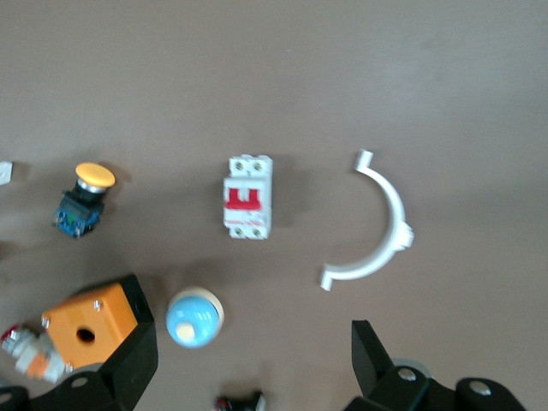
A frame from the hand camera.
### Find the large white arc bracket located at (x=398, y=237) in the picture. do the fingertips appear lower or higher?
lower

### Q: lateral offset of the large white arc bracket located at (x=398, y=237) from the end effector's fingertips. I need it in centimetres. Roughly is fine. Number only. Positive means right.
+14

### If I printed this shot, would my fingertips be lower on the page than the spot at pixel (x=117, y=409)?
no

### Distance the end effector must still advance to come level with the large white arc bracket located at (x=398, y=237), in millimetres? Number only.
173

